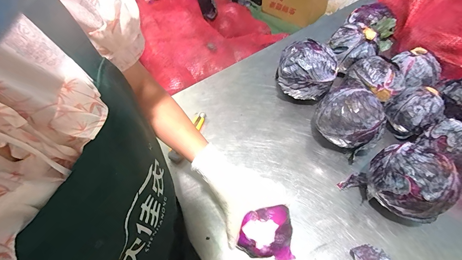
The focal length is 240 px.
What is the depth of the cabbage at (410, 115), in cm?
58.0
